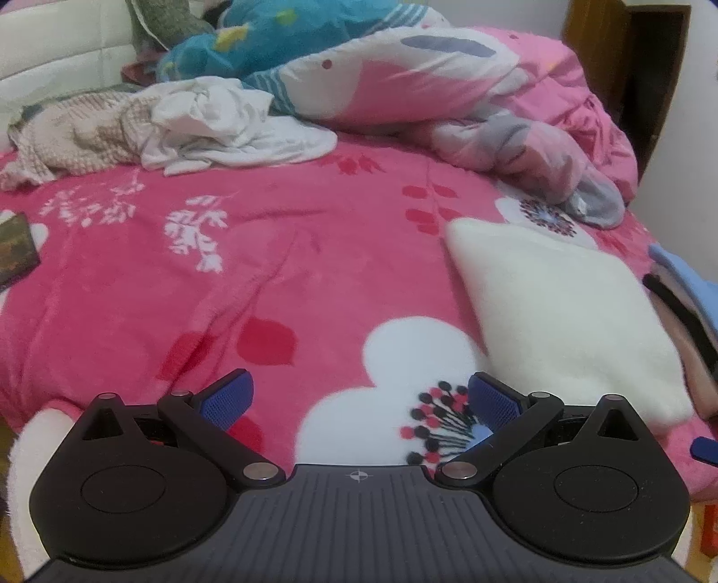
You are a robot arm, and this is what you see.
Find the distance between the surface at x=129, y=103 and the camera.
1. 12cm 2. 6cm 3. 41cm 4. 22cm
3
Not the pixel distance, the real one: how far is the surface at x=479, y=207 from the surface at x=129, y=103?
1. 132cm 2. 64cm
2
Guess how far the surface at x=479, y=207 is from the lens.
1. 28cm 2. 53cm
2
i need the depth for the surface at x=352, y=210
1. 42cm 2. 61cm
1
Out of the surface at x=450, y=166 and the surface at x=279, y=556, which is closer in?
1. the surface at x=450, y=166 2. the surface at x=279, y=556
2
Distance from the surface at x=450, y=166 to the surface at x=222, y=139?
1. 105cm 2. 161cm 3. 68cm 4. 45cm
4
